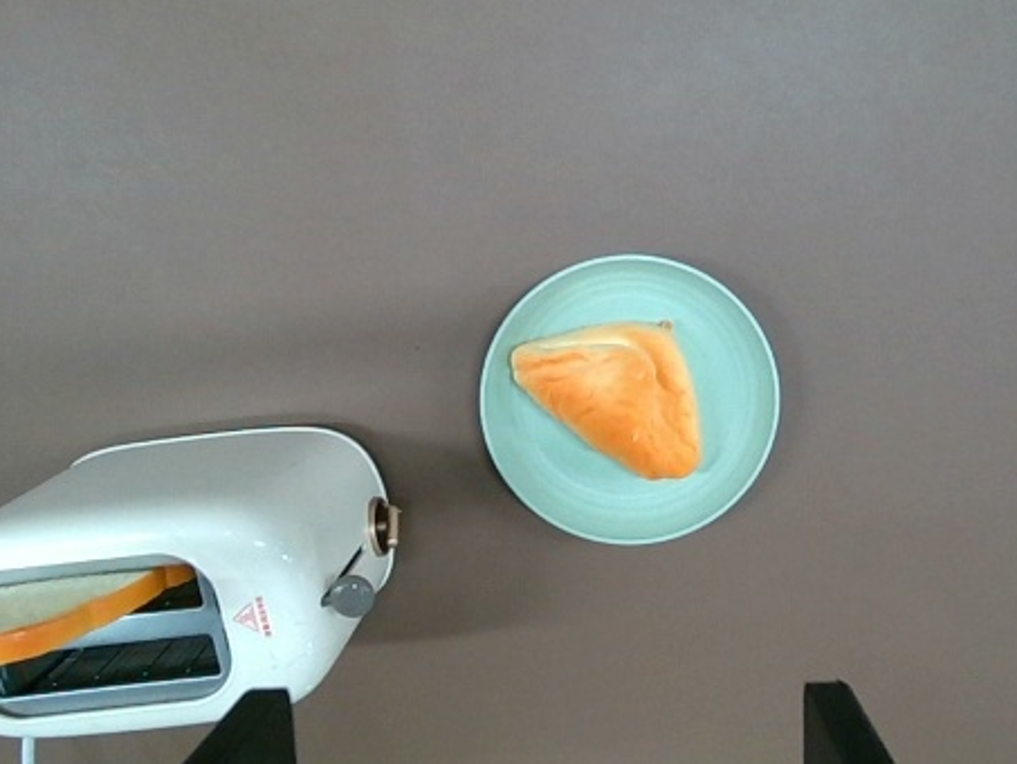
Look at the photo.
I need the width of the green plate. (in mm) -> Around 200 millimetres across.
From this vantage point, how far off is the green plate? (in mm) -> Estimated at 608 millimetres.
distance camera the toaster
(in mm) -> The depth is 475 millimetres.
